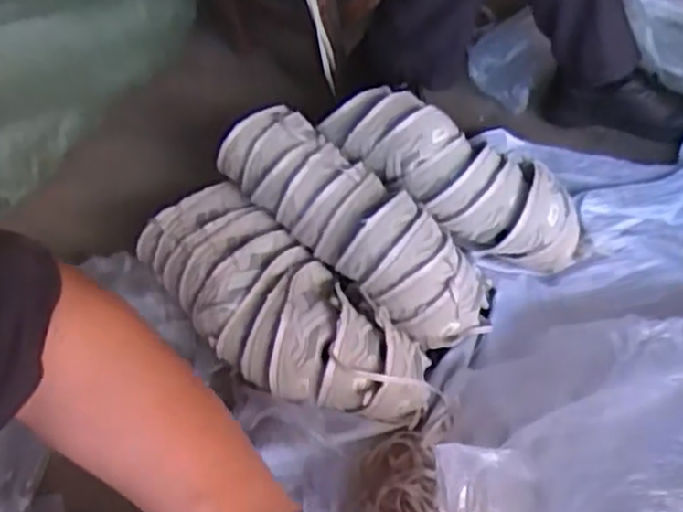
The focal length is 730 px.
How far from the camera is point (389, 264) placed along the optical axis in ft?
3.02

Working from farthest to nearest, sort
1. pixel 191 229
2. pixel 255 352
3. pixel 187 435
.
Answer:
pixel 191 229, pixel 255 352, pixel 187 435

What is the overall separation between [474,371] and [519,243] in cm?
18.9

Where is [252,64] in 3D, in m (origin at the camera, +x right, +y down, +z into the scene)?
(-0.146, -0.319, 1.263)

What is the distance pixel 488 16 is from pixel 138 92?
59.6 centimetres

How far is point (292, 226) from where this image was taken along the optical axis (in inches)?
38.53

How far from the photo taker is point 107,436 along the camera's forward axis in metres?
0.35

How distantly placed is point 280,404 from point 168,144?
0.51 m

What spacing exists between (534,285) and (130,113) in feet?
2.21

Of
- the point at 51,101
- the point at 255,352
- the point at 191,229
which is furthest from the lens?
the point at 51,101

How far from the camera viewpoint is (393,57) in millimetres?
1041

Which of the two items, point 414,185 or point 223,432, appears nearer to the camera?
point 223,432

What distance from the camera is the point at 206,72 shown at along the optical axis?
1263mm

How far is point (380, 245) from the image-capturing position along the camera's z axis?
925 millimetres

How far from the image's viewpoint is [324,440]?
90.4 centimetres

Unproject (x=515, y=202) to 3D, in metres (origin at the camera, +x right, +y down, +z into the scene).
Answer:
(0.229, -0.070, 0.955)

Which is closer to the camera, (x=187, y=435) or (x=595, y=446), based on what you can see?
(x=187, y=435)

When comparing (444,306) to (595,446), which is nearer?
(595,446)

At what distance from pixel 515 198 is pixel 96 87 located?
0.65m

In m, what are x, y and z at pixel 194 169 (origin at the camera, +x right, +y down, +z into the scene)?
(-0.238, -0.139, 1.225)

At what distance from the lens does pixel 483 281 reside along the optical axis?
97.1 centimetres

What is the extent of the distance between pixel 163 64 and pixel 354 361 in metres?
0.65

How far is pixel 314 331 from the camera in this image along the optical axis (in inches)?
34.79
